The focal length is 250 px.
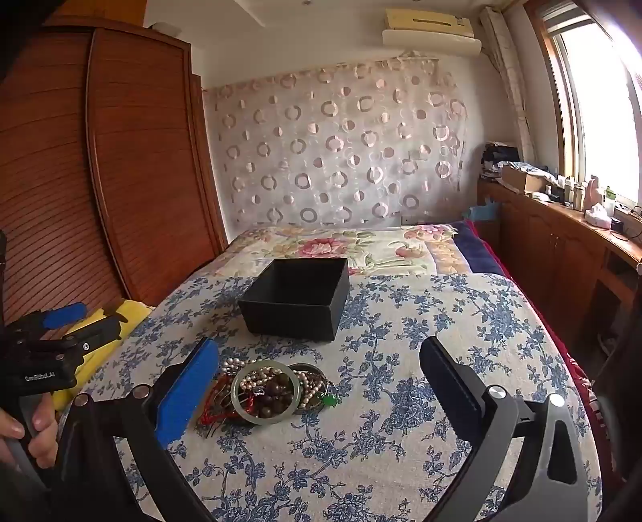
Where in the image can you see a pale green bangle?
(241,410)

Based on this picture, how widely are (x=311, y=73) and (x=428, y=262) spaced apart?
1.861 m

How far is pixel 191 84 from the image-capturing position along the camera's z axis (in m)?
1.020

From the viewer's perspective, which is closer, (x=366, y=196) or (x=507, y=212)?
(x=507, y=212)

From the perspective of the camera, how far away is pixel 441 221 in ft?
6.633

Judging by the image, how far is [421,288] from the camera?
38.1cm

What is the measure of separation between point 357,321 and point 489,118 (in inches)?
93.64

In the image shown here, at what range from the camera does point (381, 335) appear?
0.995 feet

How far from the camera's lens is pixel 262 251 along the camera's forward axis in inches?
53.92

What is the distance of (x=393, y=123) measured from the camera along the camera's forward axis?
1.749 meters

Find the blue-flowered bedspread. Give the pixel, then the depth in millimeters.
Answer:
(401,402), 213 millimeters

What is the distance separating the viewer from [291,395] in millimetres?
227

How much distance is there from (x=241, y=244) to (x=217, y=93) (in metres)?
1.708

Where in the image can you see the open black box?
[297,301]

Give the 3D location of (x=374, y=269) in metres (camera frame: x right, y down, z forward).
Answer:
(0.237, -0.006, 1.052)

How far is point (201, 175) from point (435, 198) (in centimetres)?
185.7

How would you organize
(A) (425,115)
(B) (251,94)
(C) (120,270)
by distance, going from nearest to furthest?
(C) (120,270)
(A) (425,115)
(B) (251,94)

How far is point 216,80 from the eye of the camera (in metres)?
1.739

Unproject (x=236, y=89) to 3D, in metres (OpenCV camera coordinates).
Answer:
(-0.779, -1.712, 1.775)

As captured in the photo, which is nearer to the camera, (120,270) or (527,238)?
(120,270)

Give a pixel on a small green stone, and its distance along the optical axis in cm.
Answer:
(330, 400), 21.8 cm
